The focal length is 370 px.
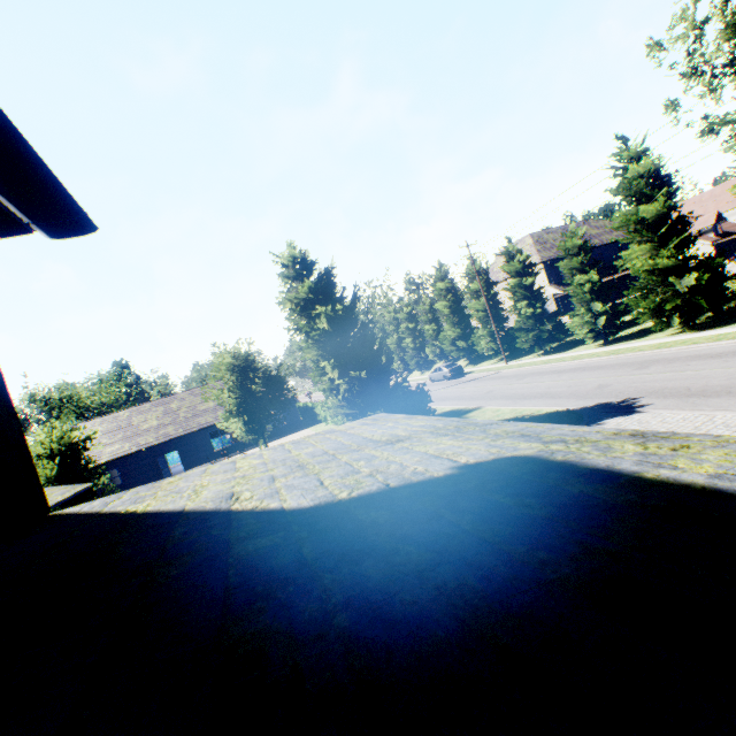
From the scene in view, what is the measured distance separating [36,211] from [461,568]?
4900 millimetres

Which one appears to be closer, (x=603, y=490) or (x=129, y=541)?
(x=603, y=490)

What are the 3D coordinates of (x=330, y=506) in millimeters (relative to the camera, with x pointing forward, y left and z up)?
(2449, 249, -922)

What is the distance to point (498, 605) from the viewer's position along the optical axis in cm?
118

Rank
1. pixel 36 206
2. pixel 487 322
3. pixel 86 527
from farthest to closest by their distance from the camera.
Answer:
pixel 487 322 → pixel 36 206 → pixel 86 527

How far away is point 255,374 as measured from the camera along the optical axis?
67.4 ft

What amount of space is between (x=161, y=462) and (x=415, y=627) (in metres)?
39.2

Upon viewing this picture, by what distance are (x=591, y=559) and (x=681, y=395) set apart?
14503 millimetres

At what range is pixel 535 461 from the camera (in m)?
2.85

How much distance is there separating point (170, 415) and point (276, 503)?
40283 mm

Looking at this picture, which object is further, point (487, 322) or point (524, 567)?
point (487, 322)

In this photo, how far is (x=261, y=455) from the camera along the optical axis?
519 cm

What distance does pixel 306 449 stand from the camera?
5246 mm

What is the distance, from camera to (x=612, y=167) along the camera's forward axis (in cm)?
2261

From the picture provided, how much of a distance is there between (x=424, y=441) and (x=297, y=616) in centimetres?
337

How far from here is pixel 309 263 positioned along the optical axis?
50.7 ft

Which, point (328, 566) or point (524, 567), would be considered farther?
point (328, 566)

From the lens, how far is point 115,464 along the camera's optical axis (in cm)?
3378

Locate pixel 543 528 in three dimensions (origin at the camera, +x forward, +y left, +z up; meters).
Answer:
(1.69, -0.80, -0.74)

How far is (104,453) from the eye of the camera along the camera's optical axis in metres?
34.1

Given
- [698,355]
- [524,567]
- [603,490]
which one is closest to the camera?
[524,567]

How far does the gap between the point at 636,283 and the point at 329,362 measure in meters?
20.6

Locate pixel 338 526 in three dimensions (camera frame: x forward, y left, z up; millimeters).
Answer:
(2074, 165, -891)
